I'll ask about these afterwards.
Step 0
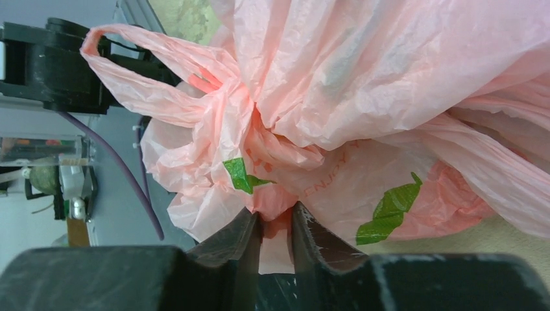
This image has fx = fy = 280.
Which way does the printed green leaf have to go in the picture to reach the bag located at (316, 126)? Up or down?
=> Up.
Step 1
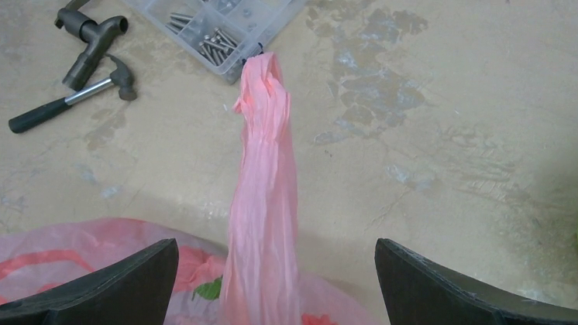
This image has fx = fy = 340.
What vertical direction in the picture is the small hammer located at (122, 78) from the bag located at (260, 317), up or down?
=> Up.
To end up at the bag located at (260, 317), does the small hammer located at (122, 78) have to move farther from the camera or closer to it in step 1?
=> Closer.
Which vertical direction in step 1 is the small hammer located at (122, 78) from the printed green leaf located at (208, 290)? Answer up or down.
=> Up.
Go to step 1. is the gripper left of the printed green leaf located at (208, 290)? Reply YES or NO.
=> NO.
